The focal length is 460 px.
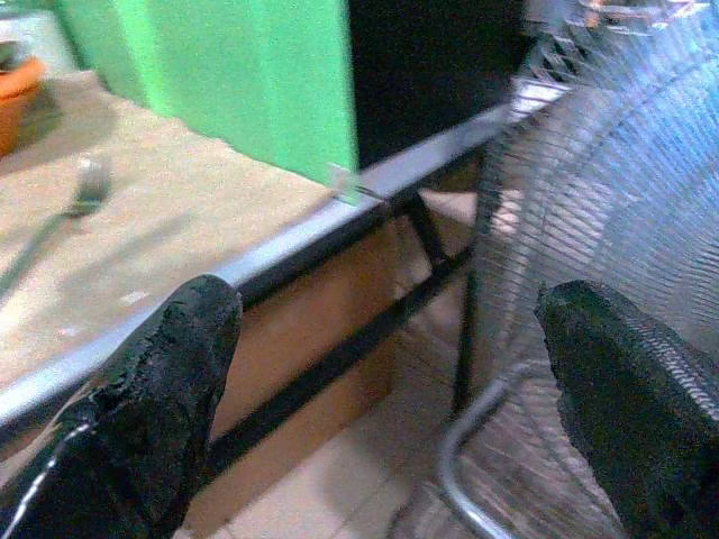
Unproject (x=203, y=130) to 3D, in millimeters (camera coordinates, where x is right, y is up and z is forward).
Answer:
(-154, 132, 447)

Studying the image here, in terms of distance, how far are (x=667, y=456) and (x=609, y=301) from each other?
27 millimetres

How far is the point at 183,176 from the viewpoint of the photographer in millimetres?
386

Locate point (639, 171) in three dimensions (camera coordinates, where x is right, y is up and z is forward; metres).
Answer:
(0.146, 0.049, 0.235)

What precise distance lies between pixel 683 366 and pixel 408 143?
34.6 cm

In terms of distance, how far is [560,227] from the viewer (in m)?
0.27

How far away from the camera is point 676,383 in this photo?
0.205ft

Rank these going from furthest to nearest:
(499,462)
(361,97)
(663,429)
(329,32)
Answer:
1. (499,462)
2. (361,97)
3. (329,32)
4. (663,429)

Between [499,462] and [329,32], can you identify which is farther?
[499,462]

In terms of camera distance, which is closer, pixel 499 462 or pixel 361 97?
pixel 361 97

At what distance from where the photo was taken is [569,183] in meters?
0.26

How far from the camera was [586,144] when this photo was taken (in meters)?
0.25

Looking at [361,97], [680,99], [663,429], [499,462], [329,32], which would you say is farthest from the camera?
[499,462]

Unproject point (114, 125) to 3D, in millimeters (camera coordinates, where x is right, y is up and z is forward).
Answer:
(-260, 147, 476)

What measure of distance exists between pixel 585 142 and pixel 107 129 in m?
0.45

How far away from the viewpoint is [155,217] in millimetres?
342

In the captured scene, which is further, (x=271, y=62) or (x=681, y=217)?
(x=271, y=62)

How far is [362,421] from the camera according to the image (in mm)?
876

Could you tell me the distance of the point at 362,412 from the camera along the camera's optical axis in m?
0.89

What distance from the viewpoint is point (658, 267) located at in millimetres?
238

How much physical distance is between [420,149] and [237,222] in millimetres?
173

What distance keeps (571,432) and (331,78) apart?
0.832 ft

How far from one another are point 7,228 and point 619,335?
0.40m
